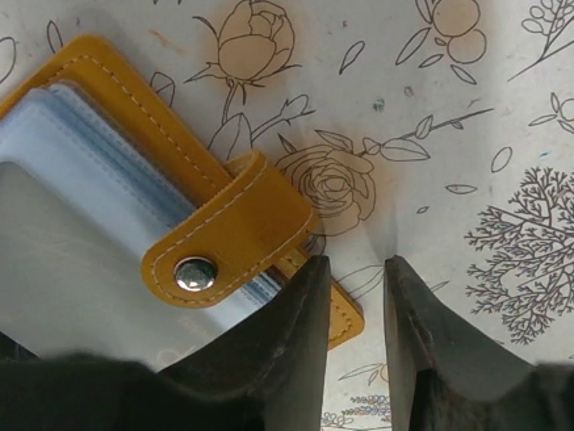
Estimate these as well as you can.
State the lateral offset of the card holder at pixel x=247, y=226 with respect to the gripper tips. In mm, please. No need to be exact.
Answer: left 24 millimetres
